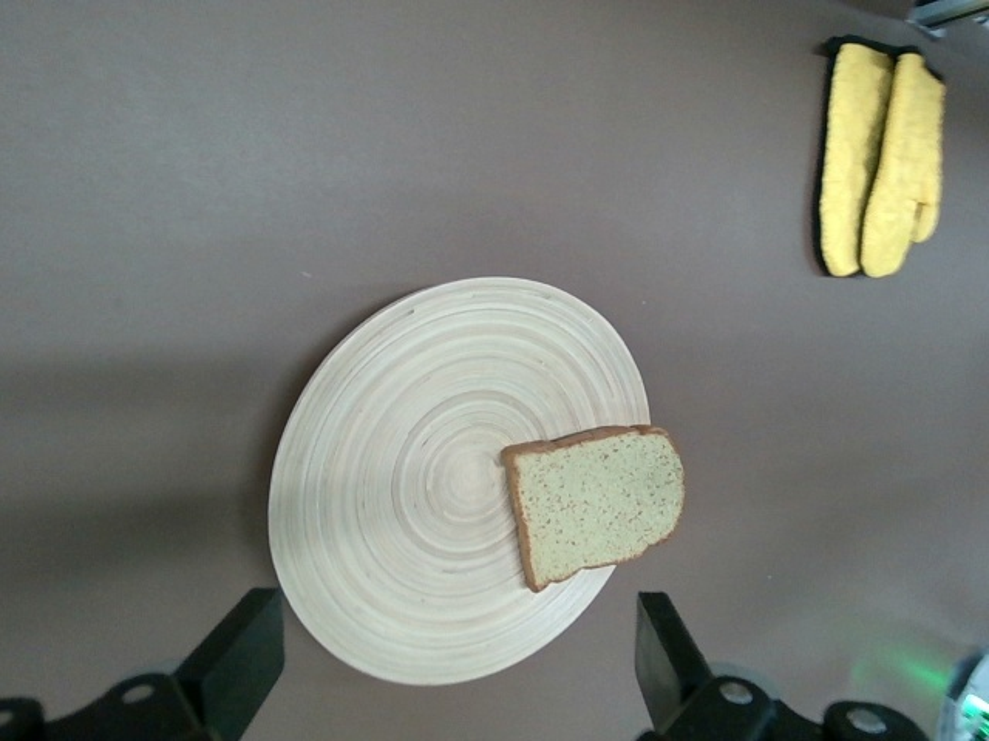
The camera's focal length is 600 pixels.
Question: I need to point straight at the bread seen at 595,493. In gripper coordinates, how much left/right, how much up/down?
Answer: Right 8.5 cm, then down 5.6 cm

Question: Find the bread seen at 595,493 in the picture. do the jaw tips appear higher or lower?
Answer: Lower

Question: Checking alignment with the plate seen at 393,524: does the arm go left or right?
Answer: Left

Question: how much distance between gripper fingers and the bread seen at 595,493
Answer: 31.9 cm

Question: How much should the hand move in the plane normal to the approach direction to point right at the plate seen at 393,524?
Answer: Left 6.5 cm, then down 6.5 cm

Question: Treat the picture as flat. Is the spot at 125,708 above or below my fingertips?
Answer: Below

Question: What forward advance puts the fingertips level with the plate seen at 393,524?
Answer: 25.6 cm

